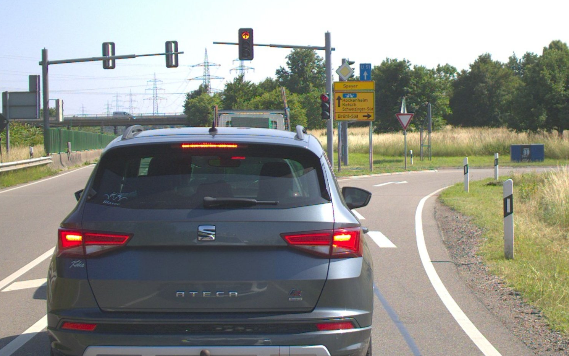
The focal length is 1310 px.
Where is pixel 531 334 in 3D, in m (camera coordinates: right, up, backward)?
(2.05, -1.29, -10.87)

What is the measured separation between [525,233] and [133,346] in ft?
47.9

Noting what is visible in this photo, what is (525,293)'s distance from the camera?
13.7 m

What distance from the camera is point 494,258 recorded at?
1773 centimetres

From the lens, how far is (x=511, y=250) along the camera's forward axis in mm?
18368

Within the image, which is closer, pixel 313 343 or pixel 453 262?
pixel 313 343

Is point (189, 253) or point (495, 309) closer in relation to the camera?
point (189, 253)

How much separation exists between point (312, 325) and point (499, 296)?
7.34 metres

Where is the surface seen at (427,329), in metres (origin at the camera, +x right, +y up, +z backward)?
(1.18, -1.25, -10.84)

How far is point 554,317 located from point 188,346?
6.01 metres

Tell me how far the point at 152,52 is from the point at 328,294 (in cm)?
6219

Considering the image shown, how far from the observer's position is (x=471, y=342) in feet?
33.5

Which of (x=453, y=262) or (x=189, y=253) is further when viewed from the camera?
(x=453, y=262)

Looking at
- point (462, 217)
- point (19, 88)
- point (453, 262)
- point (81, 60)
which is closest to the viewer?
point (453, 262)

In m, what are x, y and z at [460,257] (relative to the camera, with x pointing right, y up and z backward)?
(2.36, -1.07, -17.59)

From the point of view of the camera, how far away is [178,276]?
6685mm

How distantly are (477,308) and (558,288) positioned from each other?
1.41 meters

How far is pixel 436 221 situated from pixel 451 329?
13942 millimetres

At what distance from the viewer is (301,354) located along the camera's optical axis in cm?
659

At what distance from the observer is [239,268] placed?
6727mm

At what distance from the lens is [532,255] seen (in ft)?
58.8

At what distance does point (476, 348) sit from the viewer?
9.81m

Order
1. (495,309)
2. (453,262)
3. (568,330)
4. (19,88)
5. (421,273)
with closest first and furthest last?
(568,330) → (495,309) → (421,273) → (453,262) → (19,88)
